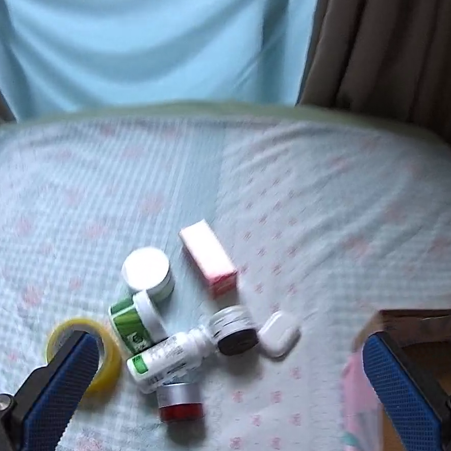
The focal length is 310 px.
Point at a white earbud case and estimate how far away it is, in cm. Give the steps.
Pixel: (278, 333)
Opposite edges: (265, 322), (293, 346)
Size in the image = √((293 − 265)² + (346 − 322)²) = 37 px
True size ≈ 4.8 cm
Depth = focal length × true size / size in the image = 310 × 4.8 / 37 = 40.2 cm
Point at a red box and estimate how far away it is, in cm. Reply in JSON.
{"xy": [209, 262], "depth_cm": 42.1}
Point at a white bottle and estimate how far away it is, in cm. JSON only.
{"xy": [173, 354], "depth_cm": 34.6}
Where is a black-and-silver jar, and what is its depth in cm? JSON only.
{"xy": [236, 331], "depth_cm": 35.2}
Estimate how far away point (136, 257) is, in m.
0.428
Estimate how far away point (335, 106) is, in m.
0.759
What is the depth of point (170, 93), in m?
0.926
